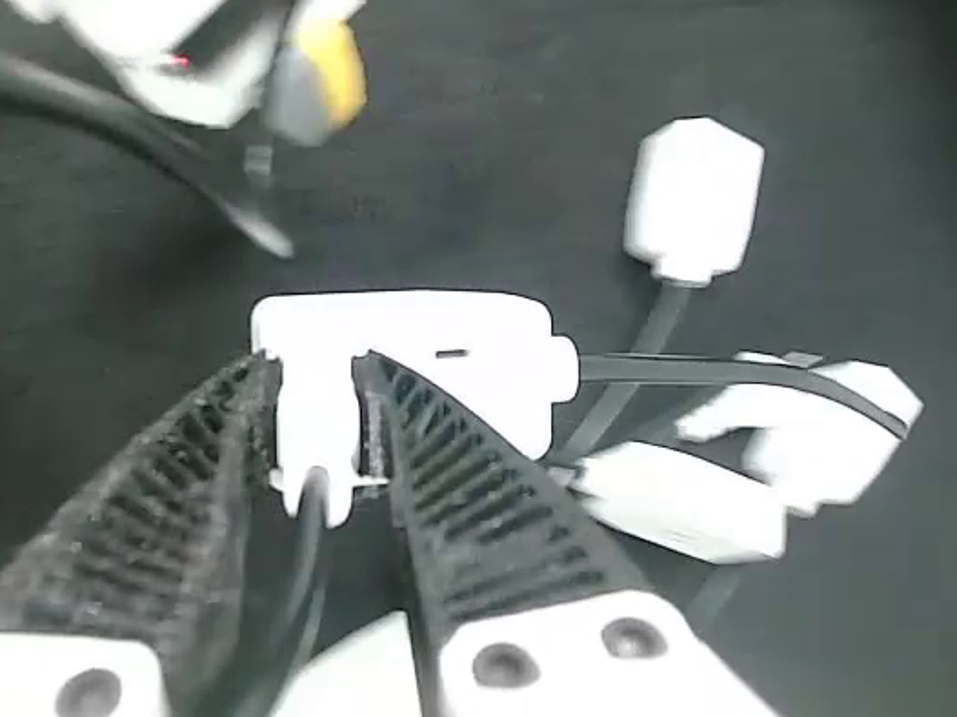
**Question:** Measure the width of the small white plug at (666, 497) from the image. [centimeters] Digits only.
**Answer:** 2.9

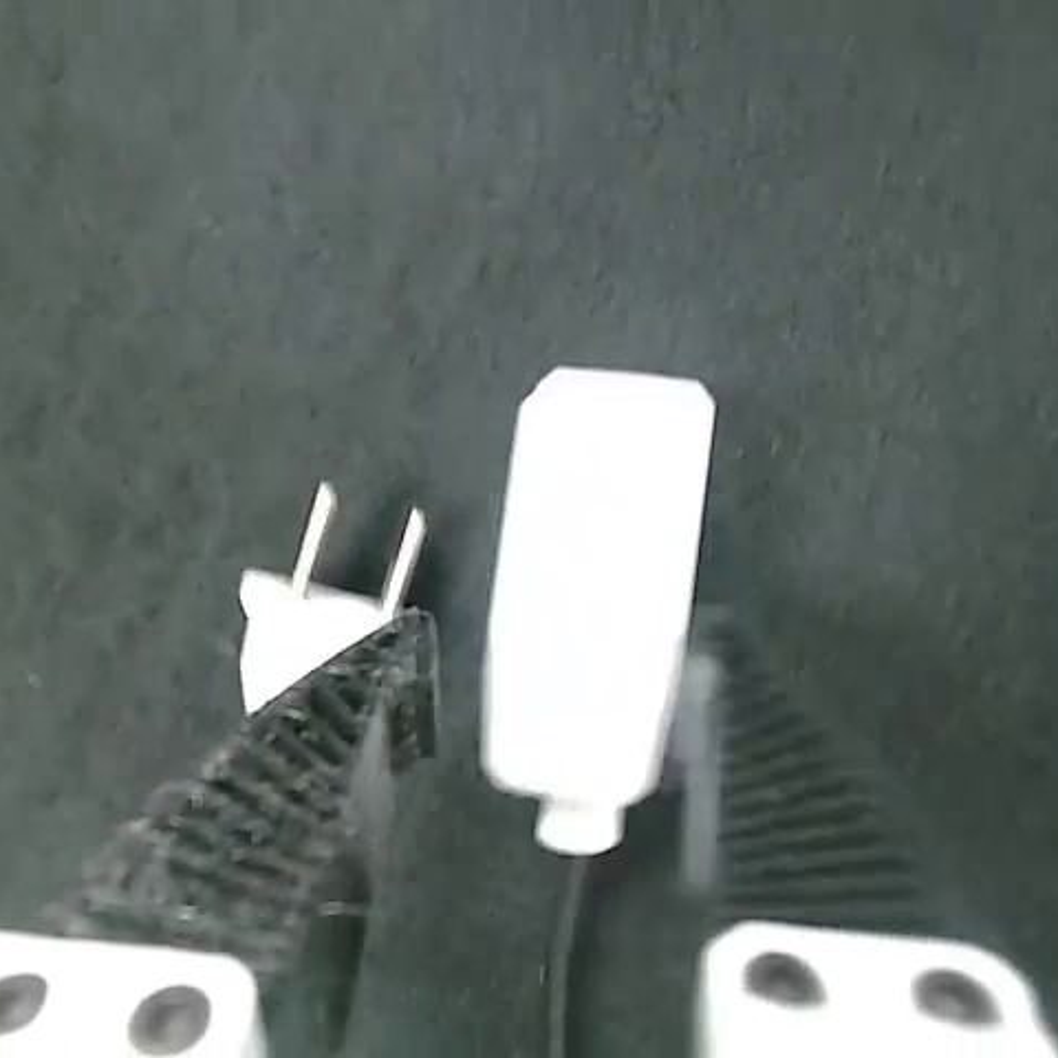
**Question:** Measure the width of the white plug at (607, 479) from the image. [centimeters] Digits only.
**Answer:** 2.5

